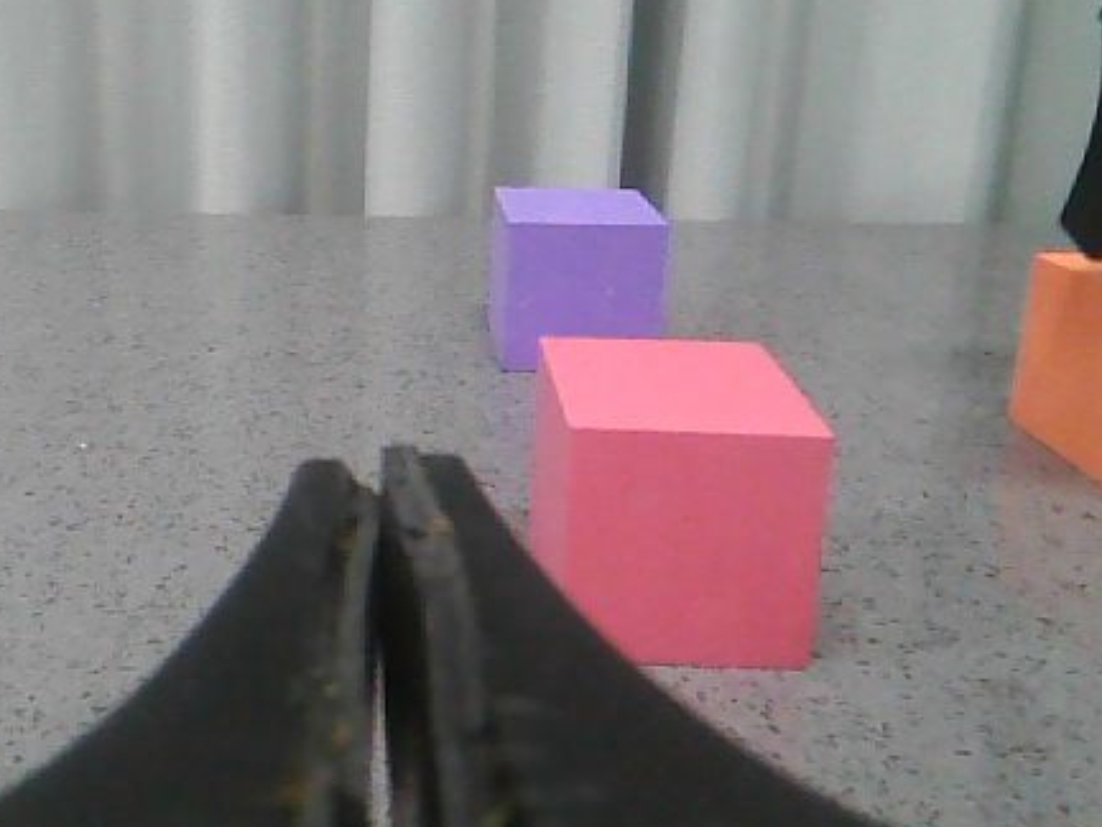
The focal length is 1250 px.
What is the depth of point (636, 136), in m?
0.74
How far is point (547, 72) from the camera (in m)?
0.71
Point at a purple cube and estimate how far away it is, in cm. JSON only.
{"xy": [580, 253], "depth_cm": 46.8}
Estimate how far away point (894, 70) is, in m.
0.71
